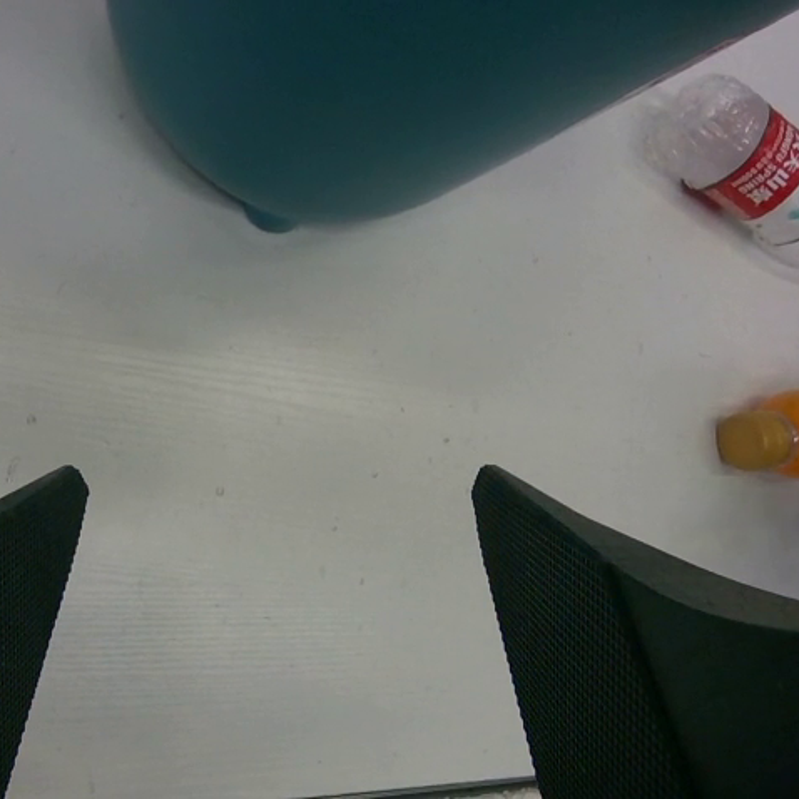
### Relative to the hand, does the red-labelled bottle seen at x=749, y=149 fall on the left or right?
right

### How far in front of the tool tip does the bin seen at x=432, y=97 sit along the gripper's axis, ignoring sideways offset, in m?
0.113 m

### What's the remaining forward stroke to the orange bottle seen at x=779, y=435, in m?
0.186 m

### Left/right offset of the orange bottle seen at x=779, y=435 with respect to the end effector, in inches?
right by 12.7 in

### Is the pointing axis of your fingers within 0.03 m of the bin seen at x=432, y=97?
nope

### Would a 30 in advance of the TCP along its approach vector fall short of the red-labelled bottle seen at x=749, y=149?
nope

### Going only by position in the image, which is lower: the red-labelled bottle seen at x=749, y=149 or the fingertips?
the fingertips

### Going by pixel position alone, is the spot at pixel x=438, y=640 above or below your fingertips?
below

